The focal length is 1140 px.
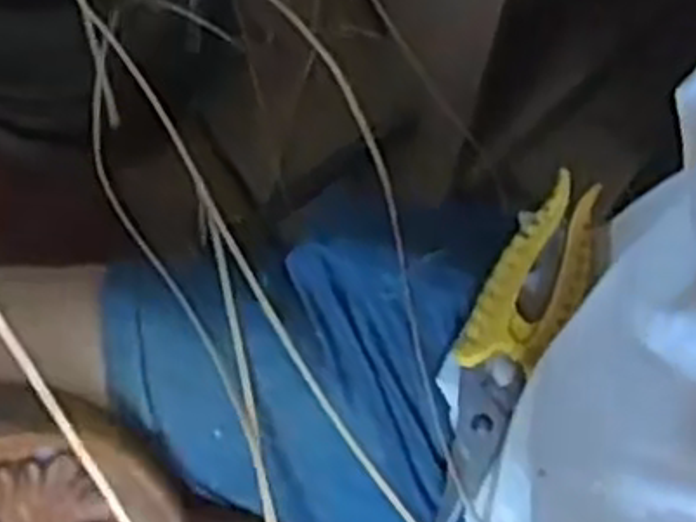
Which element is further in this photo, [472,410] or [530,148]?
[530,148]

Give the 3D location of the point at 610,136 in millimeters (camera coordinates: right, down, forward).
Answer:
(227, -108, 989)

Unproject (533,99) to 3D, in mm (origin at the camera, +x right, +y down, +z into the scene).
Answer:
(162, -141, 997)

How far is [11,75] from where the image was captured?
2.781ft

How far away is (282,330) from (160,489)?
0.298 ft

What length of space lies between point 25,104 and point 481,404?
0.50m

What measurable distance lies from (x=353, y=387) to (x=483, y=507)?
80 mm

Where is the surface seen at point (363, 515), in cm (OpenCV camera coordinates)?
(0.8, 12.2, 54.7)

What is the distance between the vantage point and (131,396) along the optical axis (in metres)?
0.53

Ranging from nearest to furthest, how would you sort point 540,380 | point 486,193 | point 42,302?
point 540,380
point 42,302
point 486,193

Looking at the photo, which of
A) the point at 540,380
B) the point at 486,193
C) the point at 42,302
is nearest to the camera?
the point at 540,380

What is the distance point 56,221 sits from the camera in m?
1.02

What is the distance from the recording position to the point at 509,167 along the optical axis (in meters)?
0.97

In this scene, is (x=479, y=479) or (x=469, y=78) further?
(x=469, y=78)

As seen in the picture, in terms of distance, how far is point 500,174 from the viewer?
97.5 centimetres

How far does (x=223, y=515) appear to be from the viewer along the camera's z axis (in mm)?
548

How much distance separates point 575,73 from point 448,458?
0.58 meters

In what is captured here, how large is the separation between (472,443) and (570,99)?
0.55 metres

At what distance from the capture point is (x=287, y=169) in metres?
0.99

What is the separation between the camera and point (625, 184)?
97.9 centimetres

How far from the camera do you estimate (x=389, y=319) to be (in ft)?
1.77

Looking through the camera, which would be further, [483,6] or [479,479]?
[483,6]

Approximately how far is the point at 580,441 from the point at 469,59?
1.995ft
